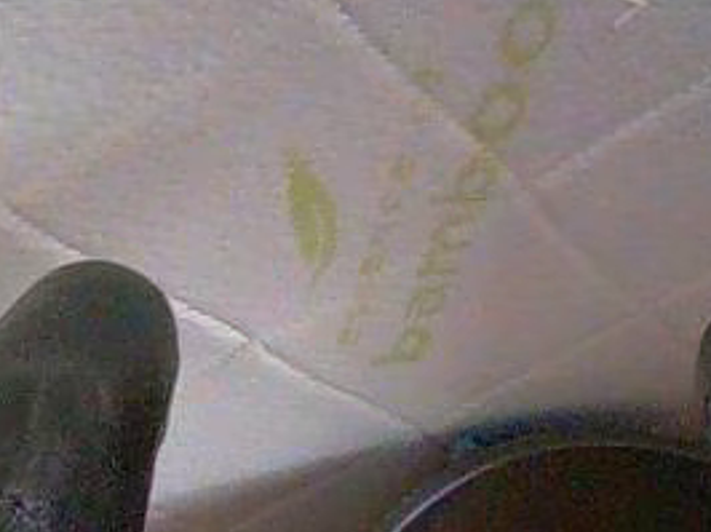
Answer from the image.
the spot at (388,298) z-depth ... 33.3 centimetres
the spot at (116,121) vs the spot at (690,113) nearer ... the spot at (116,121)
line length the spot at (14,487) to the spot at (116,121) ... 18.3 centimetres
